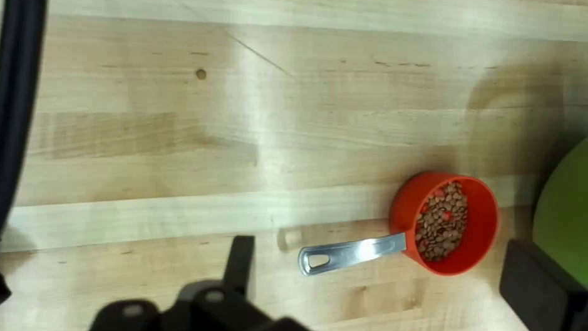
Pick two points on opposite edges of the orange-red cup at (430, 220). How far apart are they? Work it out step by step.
True span ≈ 8.0 cm
Edges: (389, 214), (496, 232)
Span in pixels = √((496 − 389)² + (232 − 214)²) = 109 px
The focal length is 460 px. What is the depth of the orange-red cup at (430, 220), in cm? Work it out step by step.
Distance = focal length × true span / span in pixels = 460 × 8.0 / 109 = 33.8 cm
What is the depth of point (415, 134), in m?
0.337
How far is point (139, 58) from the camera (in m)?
0.269
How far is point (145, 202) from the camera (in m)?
0.288
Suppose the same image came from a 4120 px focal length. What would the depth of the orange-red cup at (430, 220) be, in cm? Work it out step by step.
Distance = focal length × true span / span in pixels = 4120 × 8.0 / 109 = 302.4 cm
